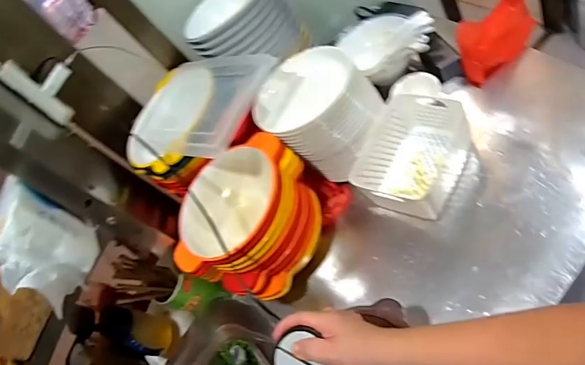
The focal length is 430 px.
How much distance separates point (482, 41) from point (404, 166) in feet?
0.894

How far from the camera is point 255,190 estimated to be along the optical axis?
2.417 feet

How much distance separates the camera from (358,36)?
90.8cm

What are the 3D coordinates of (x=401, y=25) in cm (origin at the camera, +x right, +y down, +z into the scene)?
(20.4, -33.0, 84.0)

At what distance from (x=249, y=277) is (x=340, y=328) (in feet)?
0.902

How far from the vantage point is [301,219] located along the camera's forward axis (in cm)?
69.4

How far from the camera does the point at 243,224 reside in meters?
0.743

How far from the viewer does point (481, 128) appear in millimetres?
744

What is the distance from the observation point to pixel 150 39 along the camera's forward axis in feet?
2.792

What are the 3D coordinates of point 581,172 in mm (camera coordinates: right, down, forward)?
(454, -30, 580)

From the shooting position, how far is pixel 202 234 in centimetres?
68.9

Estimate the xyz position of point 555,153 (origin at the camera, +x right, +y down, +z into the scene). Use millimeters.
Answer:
(430, -61, 624)

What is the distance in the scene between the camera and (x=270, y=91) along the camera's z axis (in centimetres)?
77.1

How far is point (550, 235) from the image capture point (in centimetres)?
56.6
